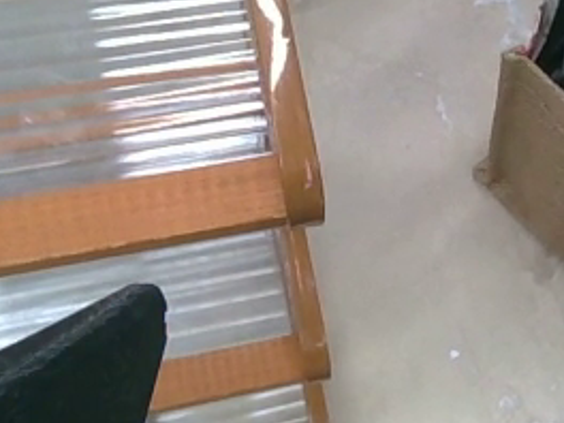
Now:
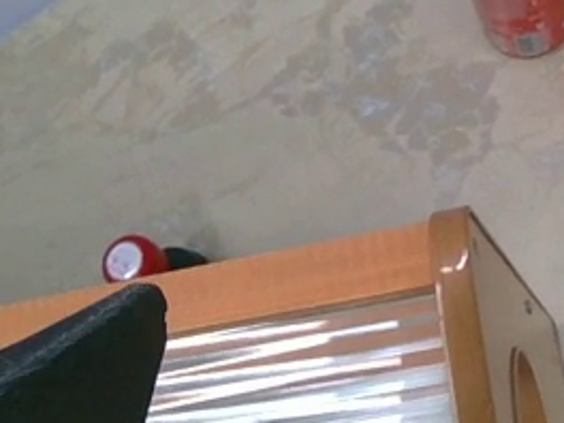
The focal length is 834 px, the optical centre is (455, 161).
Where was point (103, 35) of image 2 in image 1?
out of view
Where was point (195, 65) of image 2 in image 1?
out of view
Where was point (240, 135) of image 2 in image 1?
out of view
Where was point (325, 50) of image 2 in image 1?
out of view
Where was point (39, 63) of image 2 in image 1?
out of view
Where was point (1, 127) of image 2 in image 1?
out of view
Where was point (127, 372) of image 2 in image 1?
on the gripper
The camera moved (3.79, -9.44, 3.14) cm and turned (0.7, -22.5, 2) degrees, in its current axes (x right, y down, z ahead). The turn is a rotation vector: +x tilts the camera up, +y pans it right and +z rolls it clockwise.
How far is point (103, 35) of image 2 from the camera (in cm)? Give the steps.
Same point in image 1: out of view, so can't triangulate
Depth by eye ≈ 64.8 cm
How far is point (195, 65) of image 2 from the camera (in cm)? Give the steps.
Same point in image 1: out of view, so can't triangulate
Depth by eye ≈ 62.2 cm
